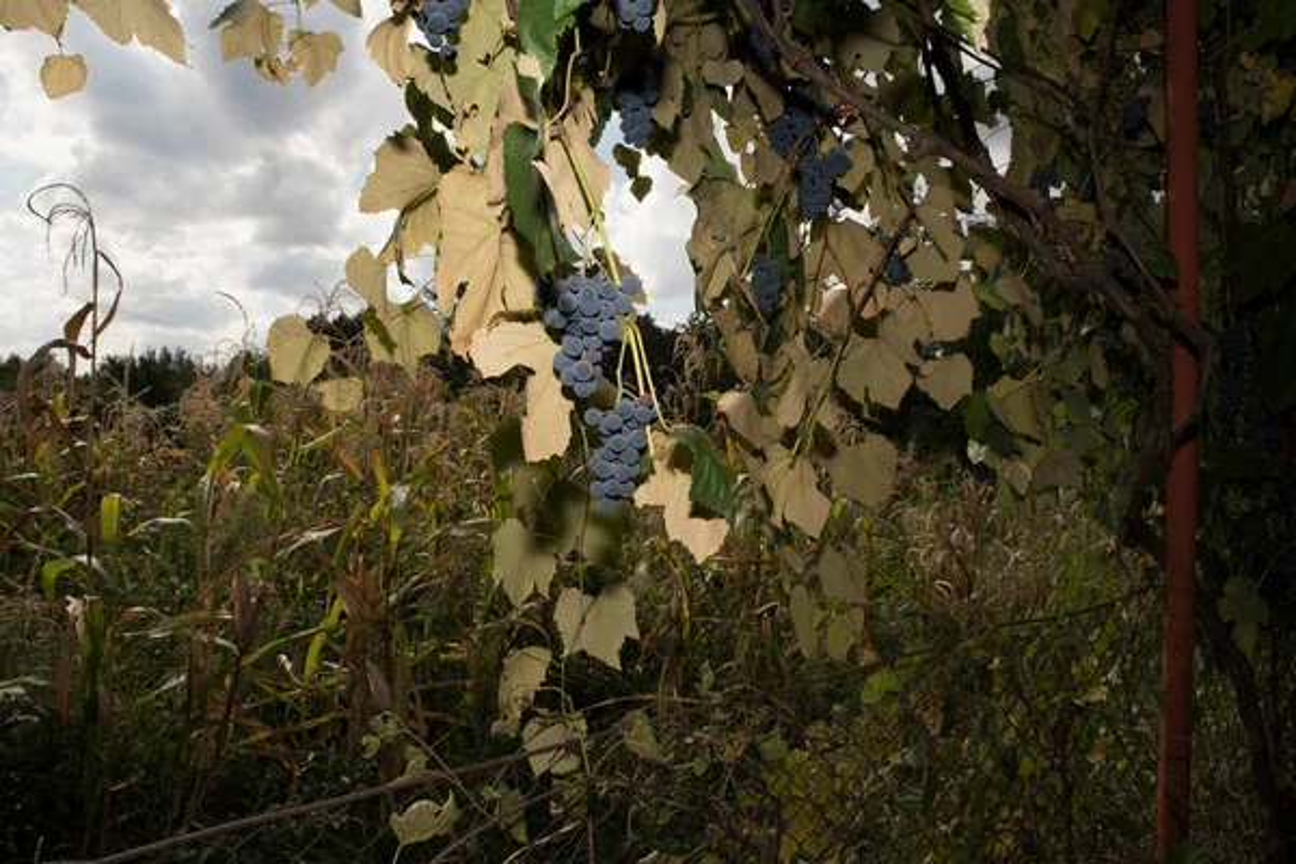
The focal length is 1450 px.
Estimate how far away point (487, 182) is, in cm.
110.1
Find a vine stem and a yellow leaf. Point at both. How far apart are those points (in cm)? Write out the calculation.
Vine stem: at (847, 335), depth ≈ 149.7 cm
Yellow leaf: at (476, 260), depth ≈ 110.8 cm
Offset across the image ≈ 33.8 cm
Depth offset = 149.7 − 110.8 = 38.9 cm
Total distance = √(offset across the image² + depth offset²) = √(33.8² + 38.9²) = 51.5 cm
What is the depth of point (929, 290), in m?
1.614
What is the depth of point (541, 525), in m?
1.302
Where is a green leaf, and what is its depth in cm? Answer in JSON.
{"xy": [528, 195], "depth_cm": 103.3}
